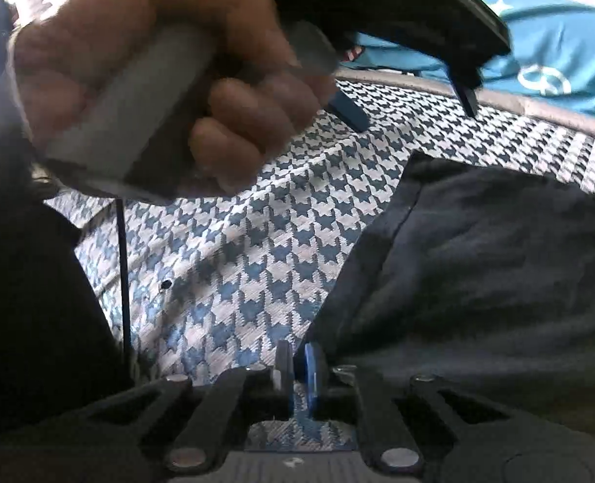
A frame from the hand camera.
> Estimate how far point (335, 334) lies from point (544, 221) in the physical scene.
roughly 16.8 centimeters
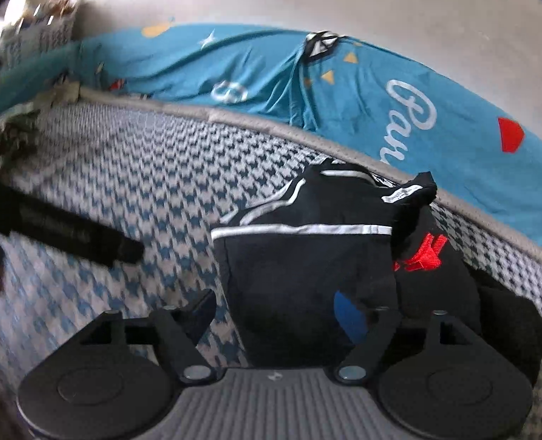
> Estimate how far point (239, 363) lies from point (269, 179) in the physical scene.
roughly 20.0 centimeters
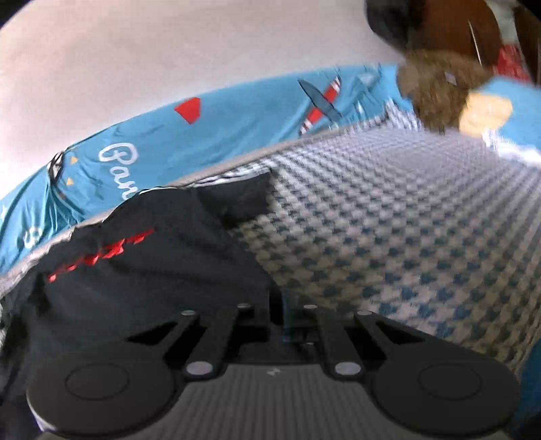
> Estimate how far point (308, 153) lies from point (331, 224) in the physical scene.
roughly 21.5 centimeters
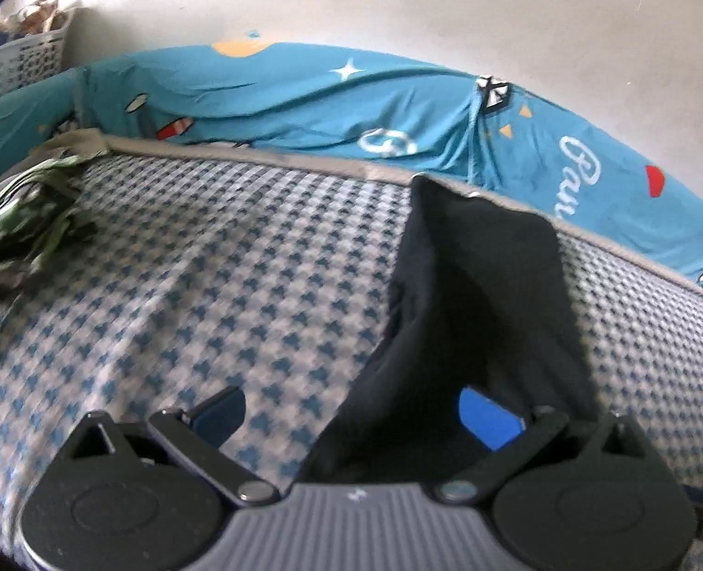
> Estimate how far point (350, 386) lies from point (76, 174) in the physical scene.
roughly 31.6 centimeters
